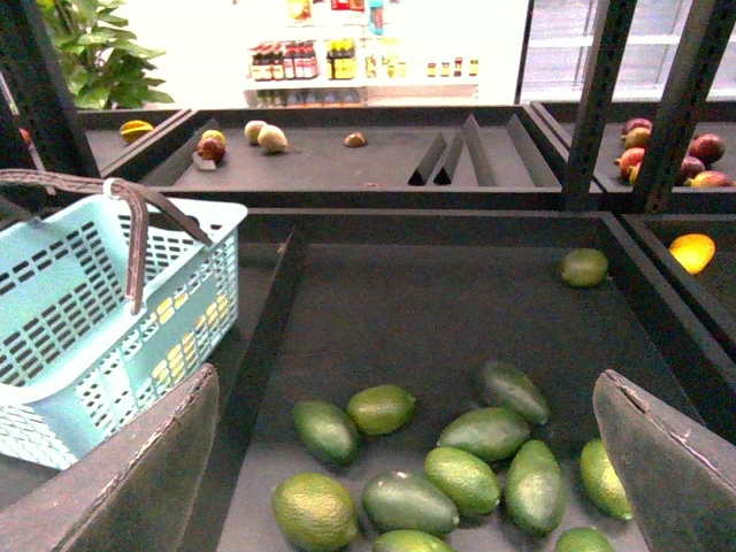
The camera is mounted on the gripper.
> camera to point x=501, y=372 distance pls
58.2 cm
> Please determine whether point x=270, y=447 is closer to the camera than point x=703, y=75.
Yes
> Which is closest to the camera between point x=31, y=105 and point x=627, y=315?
Point x=627, y=315
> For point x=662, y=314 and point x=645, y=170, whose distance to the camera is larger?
Point x=645, y=170
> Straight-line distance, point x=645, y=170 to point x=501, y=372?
54.9 cm
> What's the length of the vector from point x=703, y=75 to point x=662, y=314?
40.0 cm
